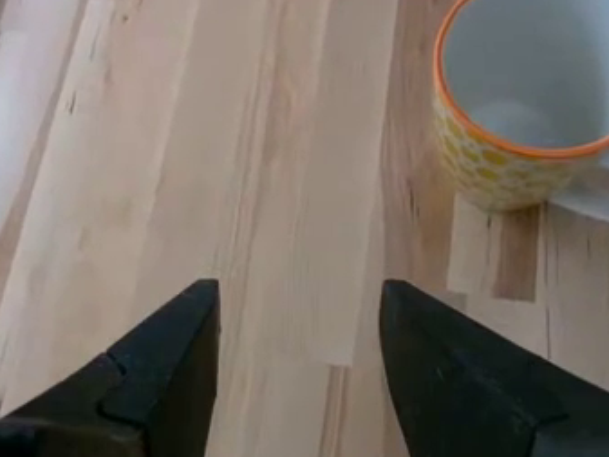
How should I move — left/right, up/down — so the gripper aims at the orange-rimmed mug at pixel (548, 89)?
=> right 14.0 centimetres; up 1.0 centimetres
Project the fingertip-to-orange-rimmed mug at pixel (548, 89) vector onto the approach axis: how long is it?
=> 20.6 centimetres
